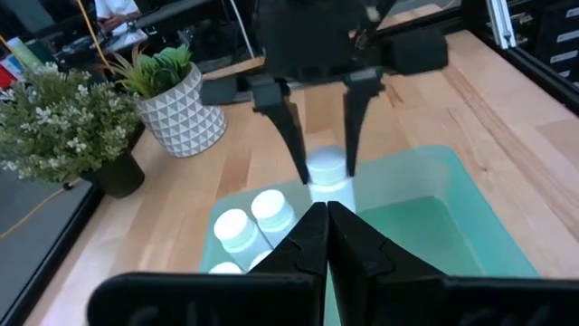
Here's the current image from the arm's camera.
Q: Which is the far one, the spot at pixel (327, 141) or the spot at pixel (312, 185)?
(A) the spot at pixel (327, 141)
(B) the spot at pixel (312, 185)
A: A
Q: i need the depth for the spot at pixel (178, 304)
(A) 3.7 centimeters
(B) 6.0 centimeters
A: A
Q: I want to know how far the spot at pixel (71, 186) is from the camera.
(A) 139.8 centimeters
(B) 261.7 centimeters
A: B
